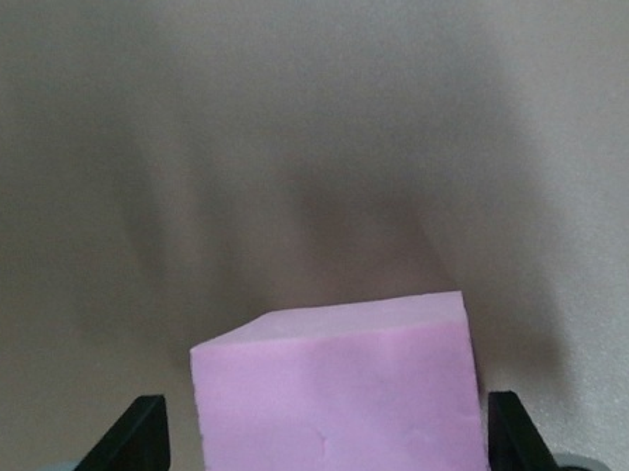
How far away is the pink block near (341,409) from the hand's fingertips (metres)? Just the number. 0.058
